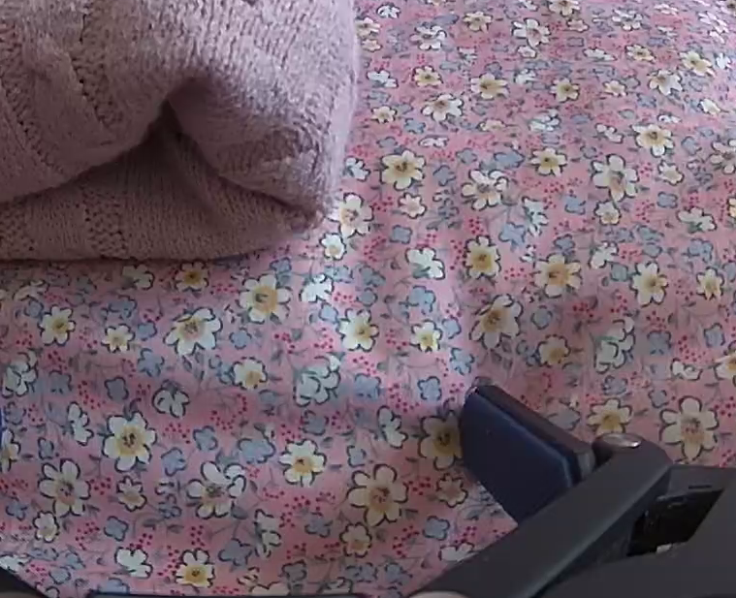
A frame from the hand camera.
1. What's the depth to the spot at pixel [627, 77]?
206 mm
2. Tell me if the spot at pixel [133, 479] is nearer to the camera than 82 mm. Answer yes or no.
No
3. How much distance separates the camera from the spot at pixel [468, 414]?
141 mm
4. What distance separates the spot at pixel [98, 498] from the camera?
137 mm
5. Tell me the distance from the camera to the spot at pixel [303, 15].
143 mm
